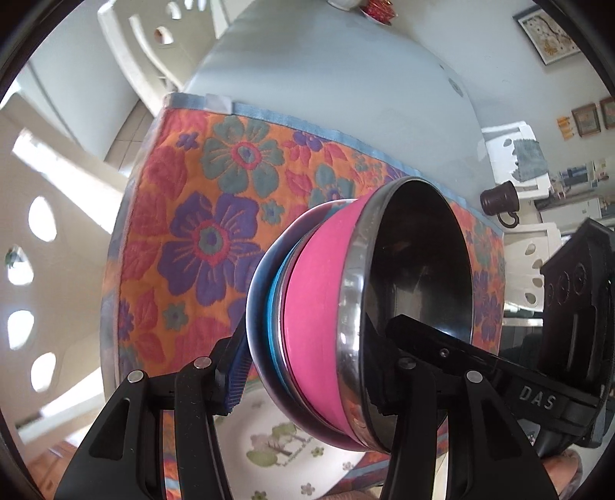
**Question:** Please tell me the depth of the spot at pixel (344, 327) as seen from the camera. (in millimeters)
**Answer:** 67 mm.

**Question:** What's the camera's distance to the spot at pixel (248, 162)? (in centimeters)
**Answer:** 27.0 cm.

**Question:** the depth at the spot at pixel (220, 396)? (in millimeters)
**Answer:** 64 mm.

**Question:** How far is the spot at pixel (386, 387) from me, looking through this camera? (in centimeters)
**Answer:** 6.7 cm.

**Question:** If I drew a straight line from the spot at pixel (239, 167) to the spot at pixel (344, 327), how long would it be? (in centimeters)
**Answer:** 25.3 cm.

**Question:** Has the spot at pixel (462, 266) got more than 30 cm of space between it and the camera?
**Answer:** Nope.

